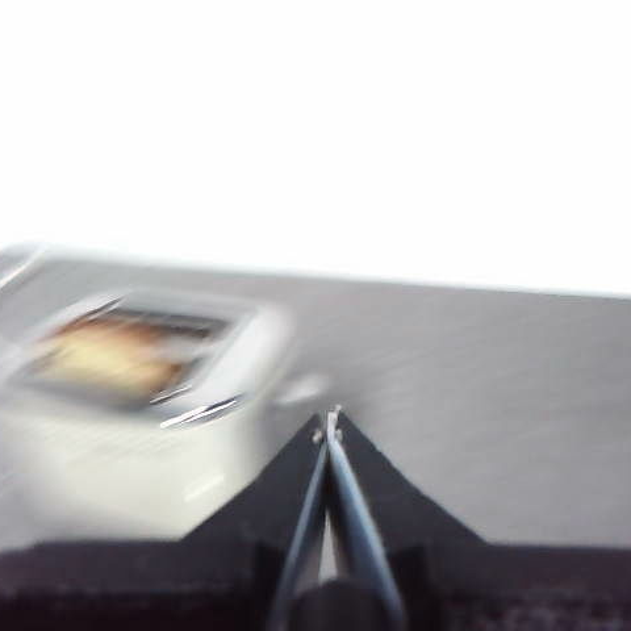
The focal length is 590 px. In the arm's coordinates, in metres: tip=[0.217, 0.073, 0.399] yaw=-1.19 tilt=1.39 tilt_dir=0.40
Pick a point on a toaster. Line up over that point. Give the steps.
Toaster: at (128, 396)
Spot straight below the gripper: below the image
Offset right in the image ≈ -0.174 m
Offset up in the image ≈ 0.276 m
Image right, in the arm's axes = (cos(yaw), sin(yaw)) = (cos(-1.19), sin(-1.19)) = (0.372, -0.928)
Image up, in the arm's axes = (-sin(yaw), cos(yaw)) = (0.928, 0.372)
Move = offset right × image right + offset up × image up = -0.174 × (0.372, -0.928) + 0.276 × (0.928, 0.372) = (0.191, 0.264) m
Goal = tip + move = (0.217, 0.073) + (0.191, 0.264) = (0.408, 0.337) m
Length of the move = √(0.191² + 0.264²) = 0.326 m
Lined up before the move (within 0.02 m)? 0.326 ≥ 0.02, so no
